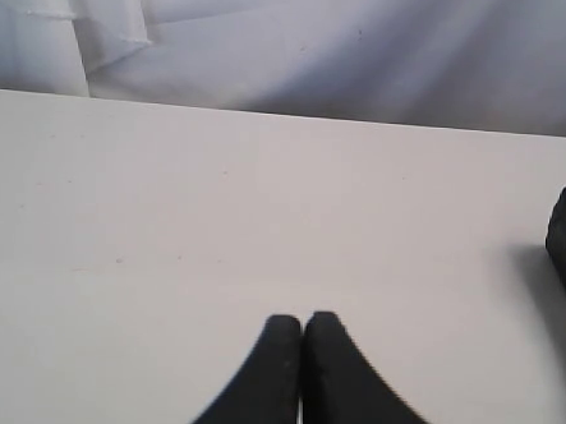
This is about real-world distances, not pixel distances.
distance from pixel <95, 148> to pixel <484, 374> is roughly 16.1 inches
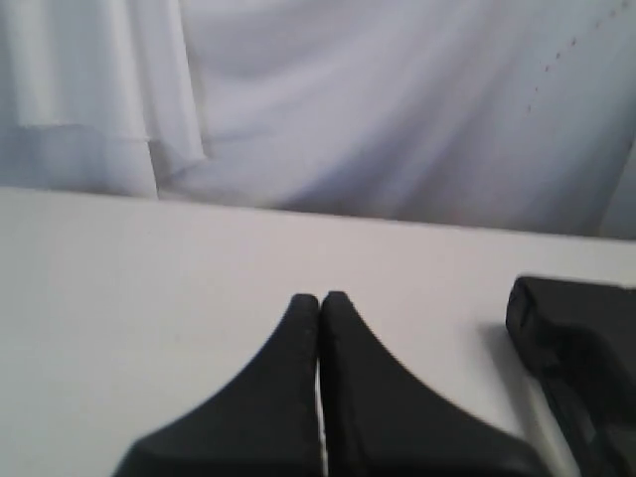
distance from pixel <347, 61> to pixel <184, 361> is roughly 21.8 inches
